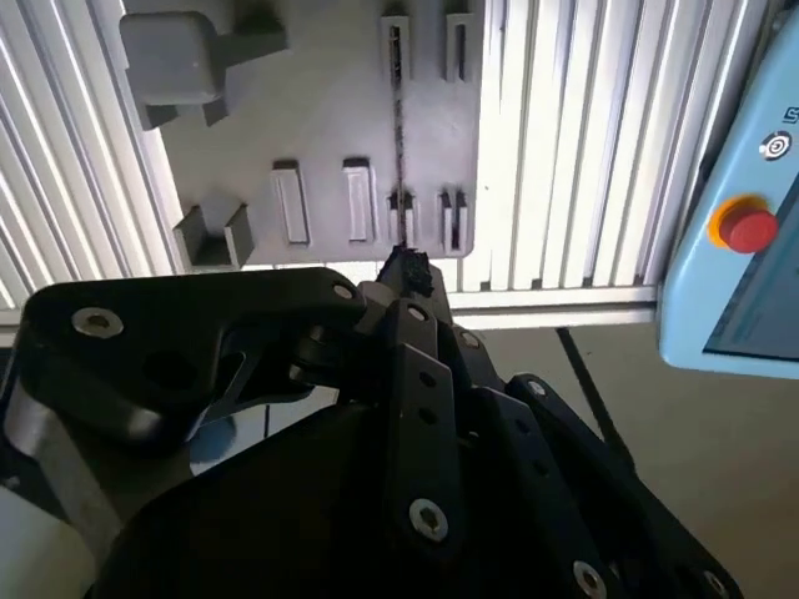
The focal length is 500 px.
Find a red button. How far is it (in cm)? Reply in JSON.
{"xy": [750, 227], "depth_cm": 30.4}
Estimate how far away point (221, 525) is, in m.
0.058
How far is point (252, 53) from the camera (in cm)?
22.9
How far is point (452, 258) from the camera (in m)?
0.365
